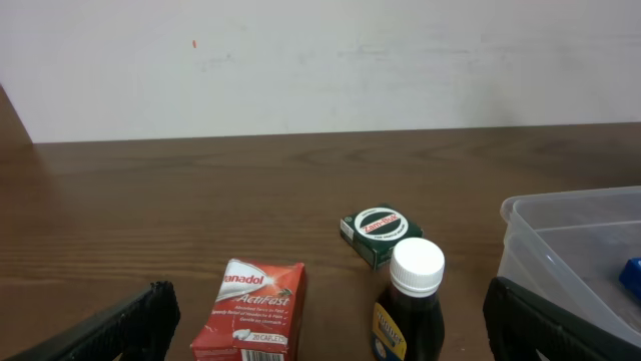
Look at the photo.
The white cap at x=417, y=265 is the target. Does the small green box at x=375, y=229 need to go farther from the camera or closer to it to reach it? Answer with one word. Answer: Closer.
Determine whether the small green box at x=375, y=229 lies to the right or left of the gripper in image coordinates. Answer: Right.
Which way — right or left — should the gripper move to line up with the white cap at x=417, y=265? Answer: Right.
